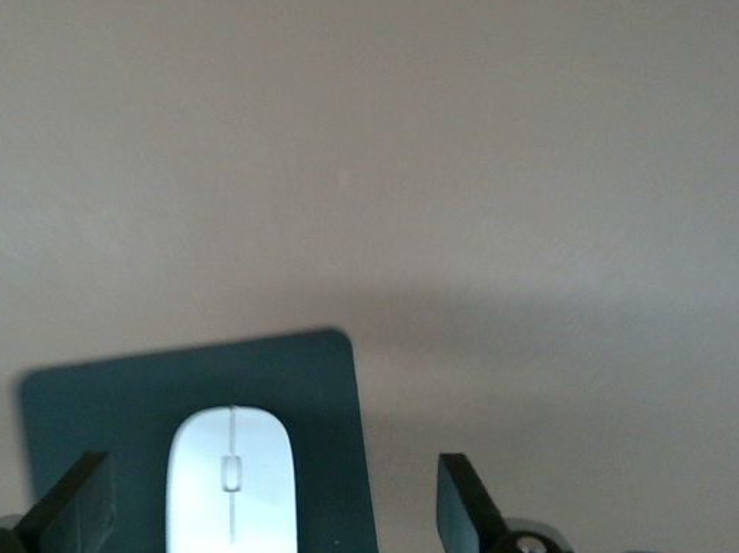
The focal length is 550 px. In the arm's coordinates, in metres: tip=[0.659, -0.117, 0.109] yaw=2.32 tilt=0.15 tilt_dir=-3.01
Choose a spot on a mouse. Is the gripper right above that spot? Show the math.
Mouse: pixel (231, 506)
Spot straight below the gripper: (271, 414)
Gap right in the picture ≈ -0.018 m
Gap up in the picture ≈ -0.040 m
Picture right, in the arm's axes = (cos(yaw), sin(yaw)) = (cos(2.32), sin(2.32)) = (-0.681, 0.732)
Picture up, in the arm's axes = (-sin(yaw), cos(yaw)) = (-0.732, -0.681)
Move = gap right × picture right + gap up × picture up = -0.018 × (-0.681, 0.732) + (-0.040) × (-0.732, -0.681) = (0.042, 0.014) m
Goal = tip + move = (0.659, -0.117) + (0.042, 0.014) = (0.701, -0.103) m
Distance to move = √(0.042² + 0.014²) = 0.044 m
Lined up (within 0.02 m)? 0.044 ≥ 0.02, so no
